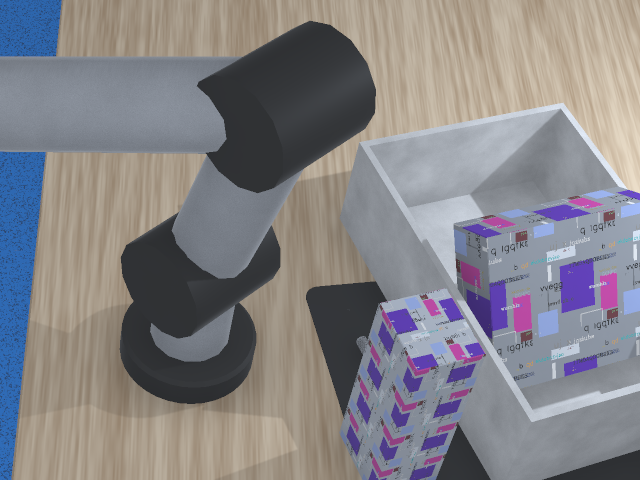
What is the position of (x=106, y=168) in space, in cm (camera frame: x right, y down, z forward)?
(-23.9, -8.0, 167.8)

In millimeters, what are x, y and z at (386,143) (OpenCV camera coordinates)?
(71, -103, 1606)

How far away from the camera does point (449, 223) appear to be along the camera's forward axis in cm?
170.4

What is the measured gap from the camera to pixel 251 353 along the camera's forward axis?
1494 mm

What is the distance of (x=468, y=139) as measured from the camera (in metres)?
1.66

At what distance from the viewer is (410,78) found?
1.87 m

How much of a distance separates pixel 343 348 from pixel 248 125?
0.44 m

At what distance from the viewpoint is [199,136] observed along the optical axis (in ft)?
3.95

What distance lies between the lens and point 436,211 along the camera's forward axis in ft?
5.62

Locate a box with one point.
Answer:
[555, 283]

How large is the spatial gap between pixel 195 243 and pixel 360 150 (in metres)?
0.32

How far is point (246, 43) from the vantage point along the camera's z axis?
6.113 ft

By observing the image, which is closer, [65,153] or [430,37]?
[65,153]

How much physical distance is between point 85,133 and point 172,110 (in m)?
0.08

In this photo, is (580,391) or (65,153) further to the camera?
(65,153)

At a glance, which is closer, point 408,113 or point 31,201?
point 408,113

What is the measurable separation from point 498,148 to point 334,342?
31.3 cm

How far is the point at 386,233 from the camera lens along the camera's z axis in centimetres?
158.2
